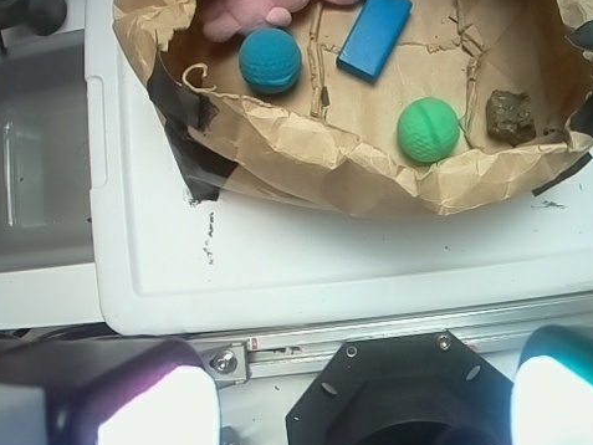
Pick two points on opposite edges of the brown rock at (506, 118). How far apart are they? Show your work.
Physical size: about 2.8 cm
Opposite edges: (486, 118), (532, 118)
Apparent size = 532 - 486 = 46 px
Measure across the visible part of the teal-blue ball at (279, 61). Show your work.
Physical size: about 3.7 cm
Opposite edges: (239, 61), (301, 61)
Apparent size = 301 - 239 = 62 px
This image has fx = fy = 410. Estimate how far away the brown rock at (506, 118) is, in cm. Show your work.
Depth = focal length * physical size / apparent size = 410 * 2.8 / 46 = 25.0 cm
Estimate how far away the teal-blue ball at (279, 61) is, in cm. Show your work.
Depth = focal length * physical size / apparent size = 410 * 3.7 / 62 = 24.5 cm
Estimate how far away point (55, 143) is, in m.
0.278
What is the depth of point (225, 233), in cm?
26.6
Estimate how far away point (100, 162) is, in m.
0.270
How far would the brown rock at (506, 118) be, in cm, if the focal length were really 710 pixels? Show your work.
Depth = focal length * physical size / apparent size = 710 * 2.8 / 46 = 43.2 cm
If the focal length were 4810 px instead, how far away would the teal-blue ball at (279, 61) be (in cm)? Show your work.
Depth = focal length * physical size / apparent size = 4810 * 3.7 / 62 = 287.0 cm
